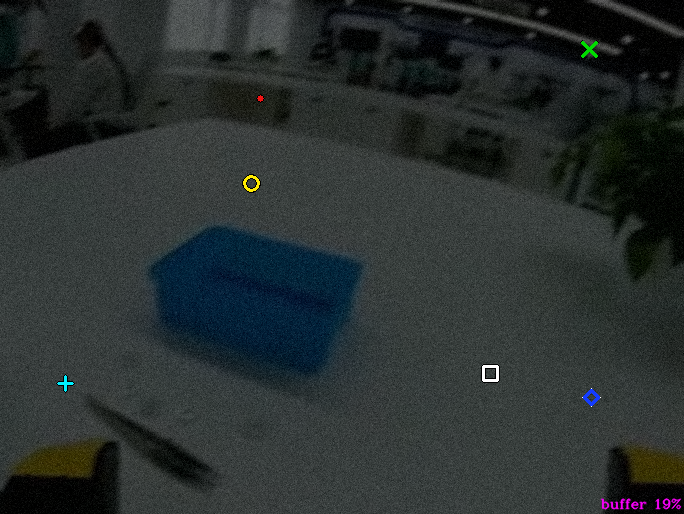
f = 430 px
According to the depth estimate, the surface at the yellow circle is 75.1 centimetres from the camera.
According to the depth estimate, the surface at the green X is 437.2 centimetres from the camera.
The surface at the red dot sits 385.5 centimetres from the camera.
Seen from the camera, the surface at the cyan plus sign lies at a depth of 27.2 centimetres.
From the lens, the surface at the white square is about 37.1 centimetres away.
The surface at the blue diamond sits 34.7 centimetres from the camera.
